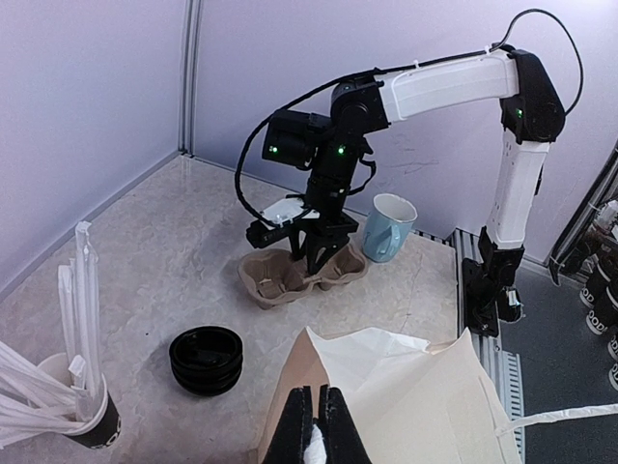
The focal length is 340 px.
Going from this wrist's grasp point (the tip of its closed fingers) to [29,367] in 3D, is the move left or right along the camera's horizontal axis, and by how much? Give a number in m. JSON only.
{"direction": "left", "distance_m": 0.263}

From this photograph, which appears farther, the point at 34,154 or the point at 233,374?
the point at 34,154

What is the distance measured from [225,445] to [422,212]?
2.170 ft

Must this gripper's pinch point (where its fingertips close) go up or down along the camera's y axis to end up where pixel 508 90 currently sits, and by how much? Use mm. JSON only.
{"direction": "up", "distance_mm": 224}

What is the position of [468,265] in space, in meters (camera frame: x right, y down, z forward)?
(0.338, 0.070, 0.673)

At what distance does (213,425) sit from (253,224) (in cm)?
26.0

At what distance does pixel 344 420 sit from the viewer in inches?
2.89

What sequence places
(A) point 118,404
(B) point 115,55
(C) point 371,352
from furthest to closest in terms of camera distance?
(B) point 115,55 > (A) point 118,404 > (C) point 371,352

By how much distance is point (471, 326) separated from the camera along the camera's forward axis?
0.538 metres

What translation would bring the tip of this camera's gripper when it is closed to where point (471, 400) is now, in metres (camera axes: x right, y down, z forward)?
(0.093, 0.047, 0.073)

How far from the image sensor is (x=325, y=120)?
1.385ft

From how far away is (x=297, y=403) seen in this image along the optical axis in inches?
3.19

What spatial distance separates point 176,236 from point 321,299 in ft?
0.929

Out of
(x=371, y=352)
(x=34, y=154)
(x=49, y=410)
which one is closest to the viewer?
(x=371, y=352)

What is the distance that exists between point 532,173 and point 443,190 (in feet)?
1.097

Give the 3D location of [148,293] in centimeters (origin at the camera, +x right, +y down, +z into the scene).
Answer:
(-24.9, 9.3, 48.0)

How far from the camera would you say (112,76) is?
0.530m

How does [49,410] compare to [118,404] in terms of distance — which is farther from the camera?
[118,404]

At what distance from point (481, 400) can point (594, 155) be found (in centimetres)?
72.8

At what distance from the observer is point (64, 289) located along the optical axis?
233 millimetres

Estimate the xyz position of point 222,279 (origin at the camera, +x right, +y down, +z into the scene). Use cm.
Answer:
(-14.0, 7.6, 53.4)

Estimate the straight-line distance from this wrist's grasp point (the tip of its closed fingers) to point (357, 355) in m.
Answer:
0.091

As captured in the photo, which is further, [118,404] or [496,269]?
[496,269]

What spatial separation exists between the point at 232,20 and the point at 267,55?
0.122 metres

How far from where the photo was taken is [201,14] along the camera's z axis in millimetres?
659

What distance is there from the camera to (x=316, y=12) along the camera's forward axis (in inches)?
23.70

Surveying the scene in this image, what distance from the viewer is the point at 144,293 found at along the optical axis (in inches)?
18.82
